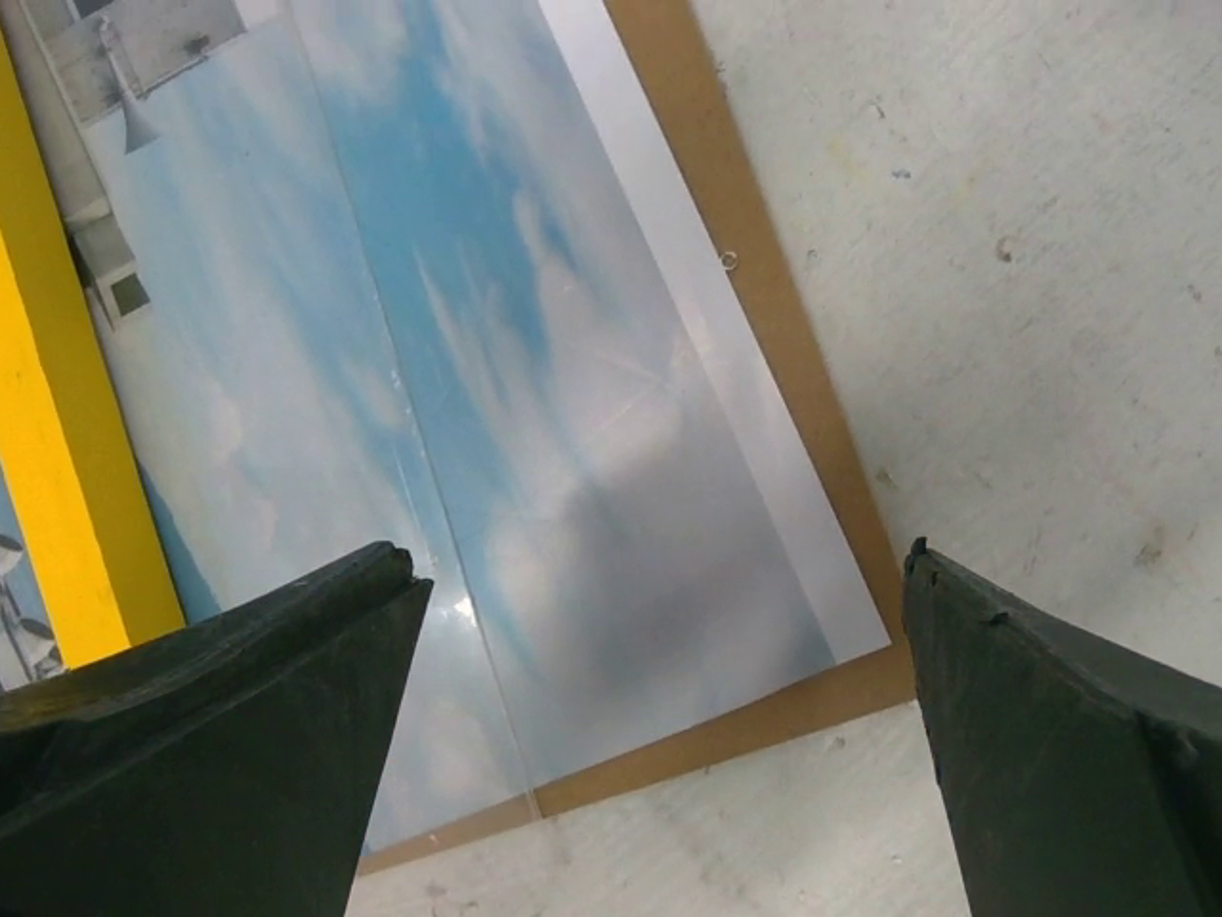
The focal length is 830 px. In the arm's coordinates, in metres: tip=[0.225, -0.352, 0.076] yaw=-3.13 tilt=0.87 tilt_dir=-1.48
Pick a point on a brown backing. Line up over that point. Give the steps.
Brown backing: pixel (863, 686)
Going straight down, the gripper lands at: (686, 531)
Offset right in the image ≈ 0.046 m
Offset up in the image ≈ -0.039 m
Image right, in the arm's axes = (cos(yaw), sin(yaw)) = (cos(-3.13), sin(-3.13)) = (-1.000, -0.012)
Image up, in the arm's axes = (-sin(yaw), cos(yaw)) = (0.012, -1.000)
Move = offset right * image right + offset up * image up = 0.046 * (-1.000, -0.012) + (-0.039) * (0.012, -1.000) = (-0.046, 0.038) m
New position = tip + move = (0.225, -0.352) + (-0.046, 0.038) = (0.179, -0.314) m
Length of the move = sqrt((-0.046)^2 + 0.038^2) = 0.060 m
Lined up before moving (within 0.02 m)? 0.060 >= 0.02, so no
